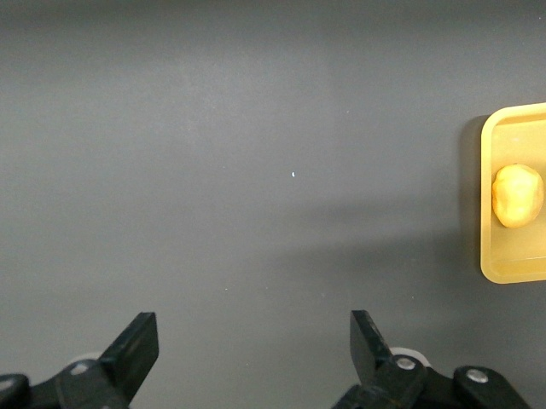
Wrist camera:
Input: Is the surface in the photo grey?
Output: Yes, the surface is grey.
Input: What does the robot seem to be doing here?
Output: Possibly moving a rounded yellow item into or out of a tray
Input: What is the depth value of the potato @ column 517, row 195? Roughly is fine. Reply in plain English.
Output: Maybe 454 millimetres.
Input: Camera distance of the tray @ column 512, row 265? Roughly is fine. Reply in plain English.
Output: The camera is 519 millimetres from the tray @ column 512, row 265.
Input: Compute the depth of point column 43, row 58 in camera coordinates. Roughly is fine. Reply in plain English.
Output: 488 millimetres, roughly.
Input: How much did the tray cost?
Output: I can't tell the tray's price from the photo.
